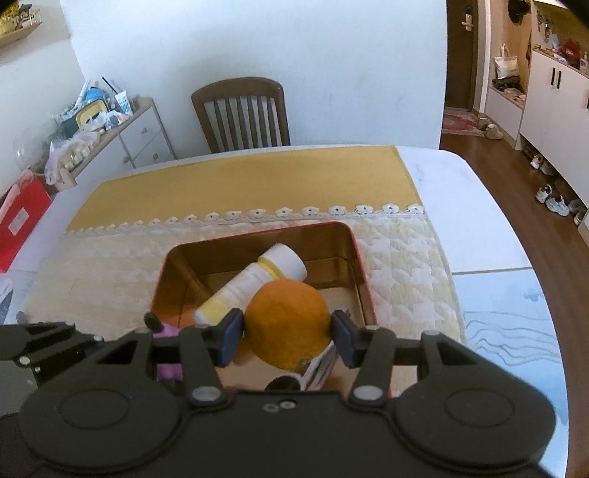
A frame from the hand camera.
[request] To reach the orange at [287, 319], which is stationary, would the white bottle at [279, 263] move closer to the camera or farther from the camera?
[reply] closer
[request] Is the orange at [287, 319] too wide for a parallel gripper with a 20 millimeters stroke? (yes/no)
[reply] yes
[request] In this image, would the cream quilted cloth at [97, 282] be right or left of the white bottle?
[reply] left
